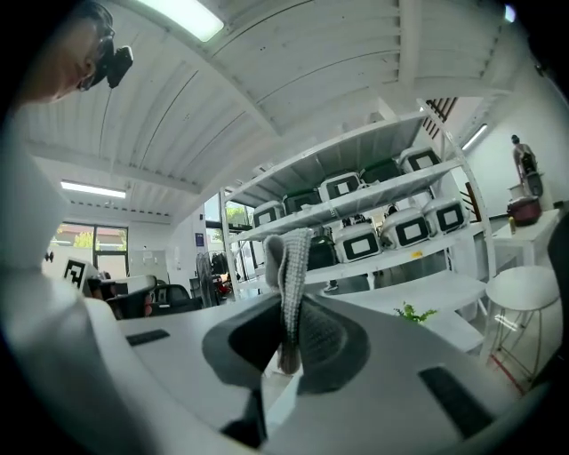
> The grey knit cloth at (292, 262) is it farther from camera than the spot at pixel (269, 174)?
nope
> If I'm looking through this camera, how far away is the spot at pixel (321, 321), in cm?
Looks like 6.9 centimetres.
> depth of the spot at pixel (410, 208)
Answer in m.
0.757 metres.
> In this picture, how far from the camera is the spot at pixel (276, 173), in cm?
109.4 centimetres, roughly.
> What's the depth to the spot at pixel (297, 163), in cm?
102.3 centimetres.
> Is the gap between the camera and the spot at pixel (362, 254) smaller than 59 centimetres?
nope
